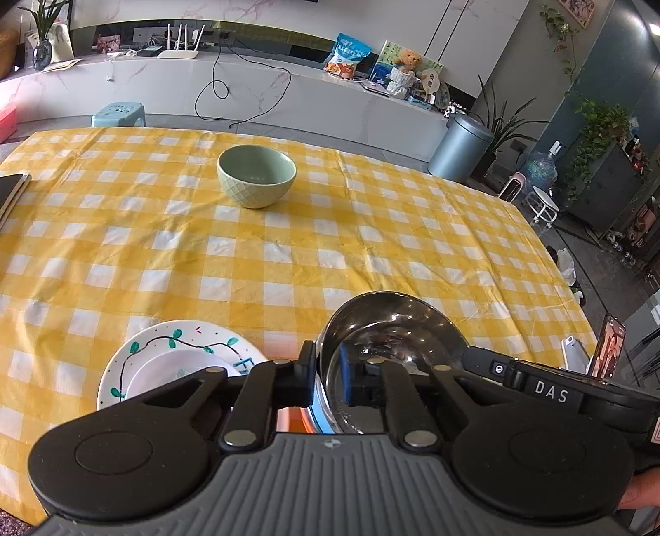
spatial distance the grey bin @ (460, 149) to the stand @ (573, 354) = 1439 mm
estimated 3D distance, the shiny steel bowl @ (392, 322) to the yellow checked tablecloth @ (289, 256) = 192 mm
closer to camera (the grey bin @ (460, 149) vs the shiny steel bowl @ (392, 322)) = The shiny steel bowl
distance from camera to the blue stool @ (120, 114) = 929 mm
sensor-to-yellow checked tablecloth @ (289, 256) distance = 358 mm
the blue stool @ (120, 114) ↔ the point at (529, 198) distance = 2665 mm
the stand @ (573, 354) camera range = 397 mm
distance between the point at (398, 142) and the point at (85, 350) = 1813 mm
